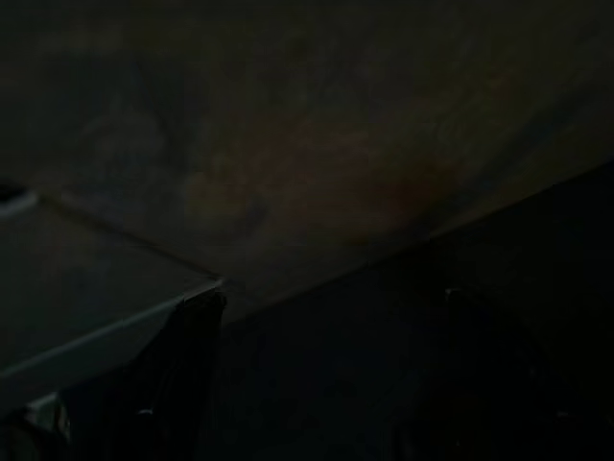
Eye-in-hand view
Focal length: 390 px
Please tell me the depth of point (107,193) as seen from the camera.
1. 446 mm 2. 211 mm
2

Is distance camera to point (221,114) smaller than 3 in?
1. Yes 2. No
2

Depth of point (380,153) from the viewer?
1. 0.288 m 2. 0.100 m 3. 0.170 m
1

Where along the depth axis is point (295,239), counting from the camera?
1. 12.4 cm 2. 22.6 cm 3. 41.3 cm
3

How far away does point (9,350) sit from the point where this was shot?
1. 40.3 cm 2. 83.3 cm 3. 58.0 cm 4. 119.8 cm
1

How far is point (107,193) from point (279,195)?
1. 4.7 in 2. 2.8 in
1

